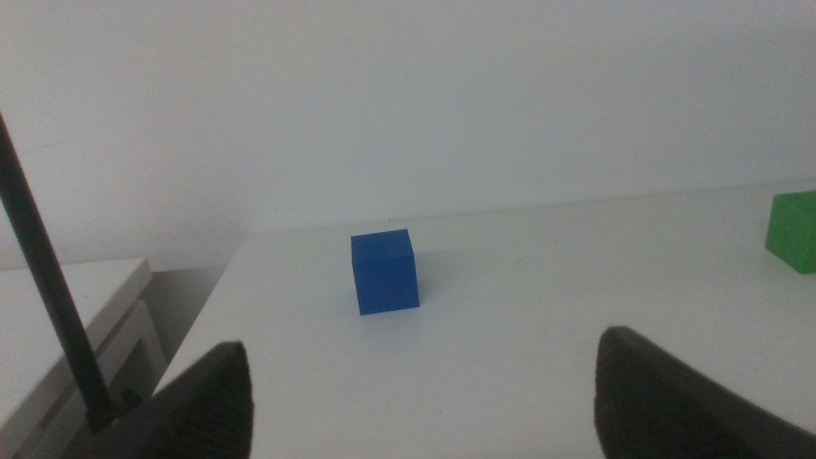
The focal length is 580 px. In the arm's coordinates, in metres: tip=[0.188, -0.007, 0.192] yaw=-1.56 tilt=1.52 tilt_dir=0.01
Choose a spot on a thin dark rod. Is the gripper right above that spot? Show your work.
Thin dark rod: pixel (52, 276)
Going straight down, the gripper lands: below the picture
Gap right in the picture ≈ -0.274 m
Gap up in the picture ≈ 0.281 m
Picture right, in the arm's axes = (cos(yaw), sin(yaw)) = (cos(-1.56), sin(-1.56)) = (0.011, -1.000)
Picture up, in the arm's axes = (-sin(yaw), cos(yaw)) = (1.000, 0.011)
Move = gap right · picture right + gap up · picture up = -0.274 · (0.011, -1.000) + 0.281 · (1.000, 0.011) = (0.278, 0.277) m
New position = tip + move = (0.188, -0.007) + (0.278, 0.277) = (0.466, 0.270) m
Distance to move = √(0.278² + 0.277²) = 0.392 m
Lined up (within 0.02 m)? 0.392 ≥ 0.02, so no
